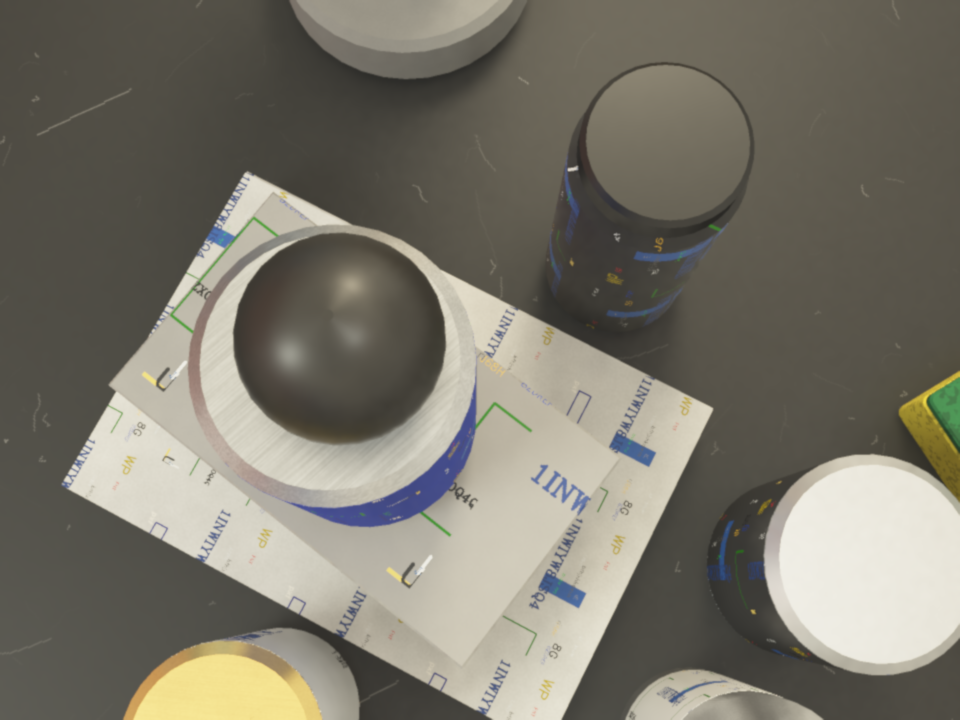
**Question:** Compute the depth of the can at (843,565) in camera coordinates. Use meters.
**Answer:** Roughly 0.395 metres.

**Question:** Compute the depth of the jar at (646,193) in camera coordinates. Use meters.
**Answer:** Roughly 0.374 metres.

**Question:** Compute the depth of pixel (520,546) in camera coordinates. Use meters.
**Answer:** Roughly 0.397 metres.

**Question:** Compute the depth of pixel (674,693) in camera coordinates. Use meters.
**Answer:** Roughly 0.430 metres.

